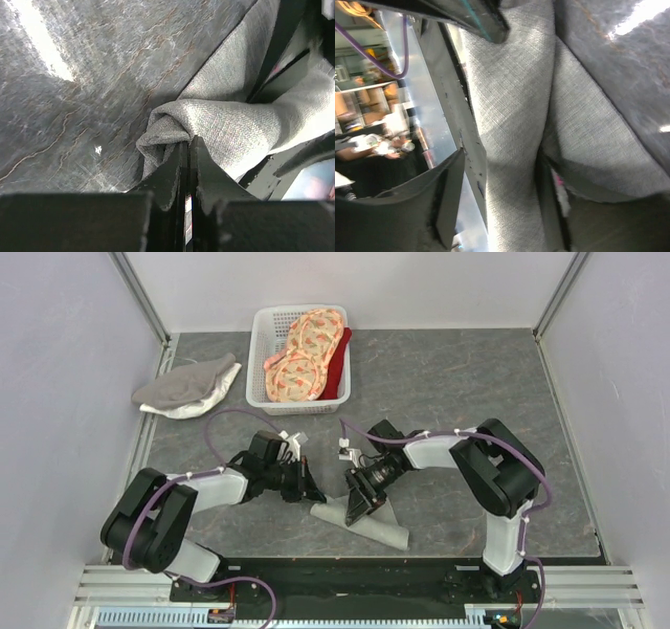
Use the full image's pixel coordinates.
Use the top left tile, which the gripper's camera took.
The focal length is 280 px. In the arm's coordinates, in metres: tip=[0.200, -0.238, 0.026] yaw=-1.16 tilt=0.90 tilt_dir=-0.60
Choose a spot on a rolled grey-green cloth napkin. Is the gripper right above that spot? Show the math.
Rolled grey-green cloth napkin: pixel (232, 125)
Where the gripper would land: (162, 129)
Gap right in the image: about 0.031 m
Gap up in the image: about 0.001 m
Image right, in the arm's axes = (cos(yaw), sin(yaw)) = (cos(-1.16), sin(-1.16)) = (0.399, -0.917)
Image up, in the arm's axes = (-sin(yaw), cos(yaw)) = (0.917, 0.399)
Move = gap right * image right + gap up * image up = 0.031 * (0.399, -0.917) + 0.001 * (0.917, 0.399) = (0.013, -0.028) m
Target = tip + move = (0.200, -0.238) + (0.013, -0.028) = (0.213, -0.266) m
Distance to move = sqrt(0.013^2 + (-0.028)^2) = 0.031 m
Lined up (within 0.02 m)? 0.031 >= 0.02, so no
